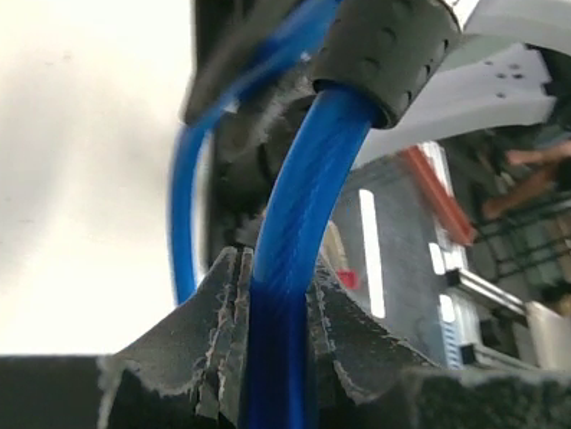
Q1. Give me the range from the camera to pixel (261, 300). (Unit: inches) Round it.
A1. In camera coordinates, pixel (261, 300) has a depth of 4 inches.

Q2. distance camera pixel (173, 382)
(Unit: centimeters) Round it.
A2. Pixel (173, 382) appears at a camera distance of 6 centimeters.

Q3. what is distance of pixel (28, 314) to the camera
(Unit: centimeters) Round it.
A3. Along the camera's viewing axis, pixel (28, 314) is 40 centimeters out.

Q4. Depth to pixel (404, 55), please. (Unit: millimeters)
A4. The distance from the camera to pixel (404, 55) is 105 millimeters.

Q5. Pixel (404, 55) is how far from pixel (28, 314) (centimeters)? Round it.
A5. The estimated distance from pixel (404, 55) to pixel (28, 314) is 37 centimeters.

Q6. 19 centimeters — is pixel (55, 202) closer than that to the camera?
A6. no

